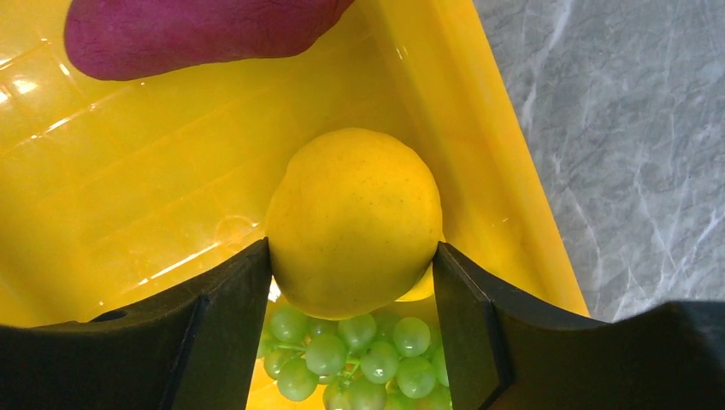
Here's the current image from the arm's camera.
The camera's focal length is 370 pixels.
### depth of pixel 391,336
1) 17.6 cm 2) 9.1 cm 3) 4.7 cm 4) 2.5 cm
1) 17.6 cm

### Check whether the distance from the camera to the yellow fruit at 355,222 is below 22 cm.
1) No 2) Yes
2) Yes

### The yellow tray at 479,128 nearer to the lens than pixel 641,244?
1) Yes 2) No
1) Yes

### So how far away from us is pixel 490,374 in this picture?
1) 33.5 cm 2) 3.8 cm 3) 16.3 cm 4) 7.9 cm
4) 7.9 cm

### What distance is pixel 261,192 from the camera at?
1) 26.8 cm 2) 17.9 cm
2) 17.9 cm

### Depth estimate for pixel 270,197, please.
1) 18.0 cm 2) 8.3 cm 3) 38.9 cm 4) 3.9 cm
1) 18.0 cm

